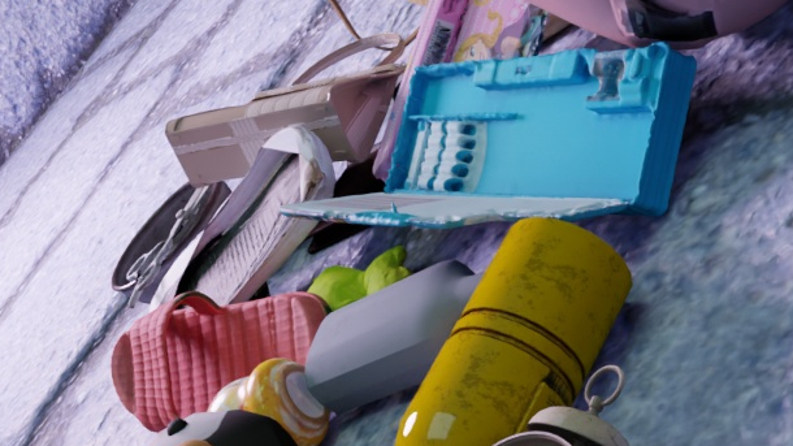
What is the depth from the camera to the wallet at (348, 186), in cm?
98.1
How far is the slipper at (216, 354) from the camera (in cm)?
85.4
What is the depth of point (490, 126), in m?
0.671
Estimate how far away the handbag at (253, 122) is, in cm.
98.8
